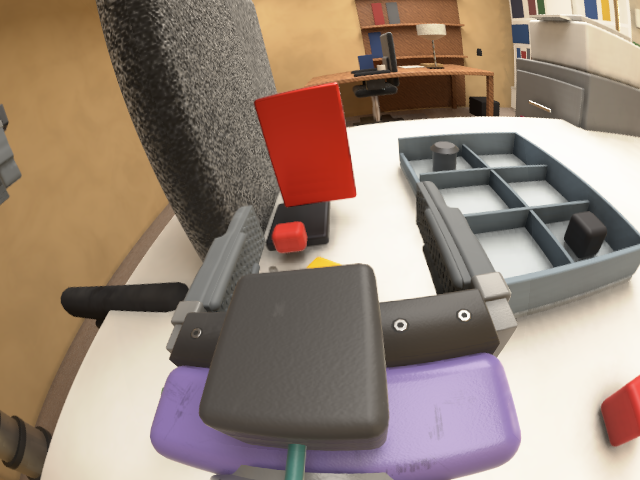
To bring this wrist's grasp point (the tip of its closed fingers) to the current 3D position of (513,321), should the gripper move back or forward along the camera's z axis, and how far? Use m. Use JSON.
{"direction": "back", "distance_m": 0.091}

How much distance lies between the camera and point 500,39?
106.72 inches

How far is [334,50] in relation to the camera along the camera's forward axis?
3.212 metres

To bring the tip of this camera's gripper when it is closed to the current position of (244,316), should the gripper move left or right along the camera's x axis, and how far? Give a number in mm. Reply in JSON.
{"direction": "left", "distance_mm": 24}

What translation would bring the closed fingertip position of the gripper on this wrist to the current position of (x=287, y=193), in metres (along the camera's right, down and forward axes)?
(-0.054, -0.049, 0.212)

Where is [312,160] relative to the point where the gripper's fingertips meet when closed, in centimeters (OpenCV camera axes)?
(-1.9, -8.6, 17.9)

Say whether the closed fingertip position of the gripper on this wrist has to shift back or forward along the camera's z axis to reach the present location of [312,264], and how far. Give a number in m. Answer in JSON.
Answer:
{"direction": "forward", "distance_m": 0.111}

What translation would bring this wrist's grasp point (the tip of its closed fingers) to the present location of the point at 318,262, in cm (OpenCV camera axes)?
(-1.1, 3.8, 11.1)

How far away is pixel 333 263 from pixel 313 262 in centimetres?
2.1

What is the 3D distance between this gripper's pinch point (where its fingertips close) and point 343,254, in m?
0.193

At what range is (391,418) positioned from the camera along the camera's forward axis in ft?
0.154

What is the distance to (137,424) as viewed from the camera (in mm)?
193

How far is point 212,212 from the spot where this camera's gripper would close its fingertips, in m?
0.184

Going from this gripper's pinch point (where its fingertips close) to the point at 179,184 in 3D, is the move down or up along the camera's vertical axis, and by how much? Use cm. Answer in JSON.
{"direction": "up", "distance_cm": 4.2}

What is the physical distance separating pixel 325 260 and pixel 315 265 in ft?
0.038

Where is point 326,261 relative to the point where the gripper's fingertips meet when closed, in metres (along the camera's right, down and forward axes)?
(-0.003, 0.037, 0.110)

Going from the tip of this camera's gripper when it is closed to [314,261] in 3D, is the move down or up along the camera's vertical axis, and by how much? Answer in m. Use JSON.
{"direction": "down", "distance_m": 0.038}

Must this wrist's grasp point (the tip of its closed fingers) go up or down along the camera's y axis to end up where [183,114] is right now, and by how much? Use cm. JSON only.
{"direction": "up", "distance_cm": 10.9}

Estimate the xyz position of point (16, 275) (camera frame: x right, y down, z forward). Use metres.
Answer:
(-1.890, 0.221, 0.892)
